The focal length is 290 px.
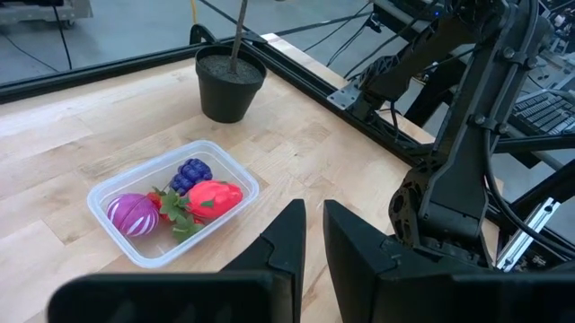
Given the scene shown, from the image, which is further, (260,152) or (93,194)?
(260,152)

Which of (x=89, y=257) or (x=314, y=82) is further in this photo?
(x=314, y=82)

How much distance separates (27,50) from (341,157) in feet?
7.126

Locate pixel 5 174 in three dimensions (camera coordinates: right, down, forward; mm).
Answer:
(-341, 12, 346)

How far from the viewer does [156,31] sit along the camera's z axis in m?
2.401

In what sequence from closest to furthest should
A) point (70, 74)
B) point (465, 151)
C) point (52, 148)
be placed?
point (465, 151) → point (52, 148) → point (70, 74)

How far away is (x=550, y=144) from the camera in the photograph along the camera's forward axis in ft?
1.512

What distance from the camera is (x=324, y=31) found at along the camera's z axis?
11.366 feet

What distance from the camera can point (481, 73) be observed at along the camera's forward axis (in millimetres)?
263

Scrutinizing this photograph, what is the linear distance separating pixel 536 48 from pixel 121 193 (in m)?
0.449

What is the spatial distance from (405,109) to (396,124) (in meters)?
0.353

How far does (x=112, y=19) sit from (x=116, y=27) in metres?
0.135

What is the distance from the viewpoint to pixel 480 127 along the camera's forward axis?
0.260m

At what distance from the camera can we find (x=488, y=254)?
0.255 m

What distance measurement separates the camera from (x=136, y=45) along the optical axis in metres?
2.176

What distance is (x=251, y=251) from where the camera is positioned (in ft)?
0.221

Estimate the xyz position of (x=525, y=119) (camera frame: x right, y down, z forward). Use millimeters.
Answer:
(651, -123, 796)

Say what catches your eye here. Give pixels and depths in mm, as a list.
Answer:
- dark purple berry [191,173]: 376 mm
- purple onion [132,213]: 311 mm
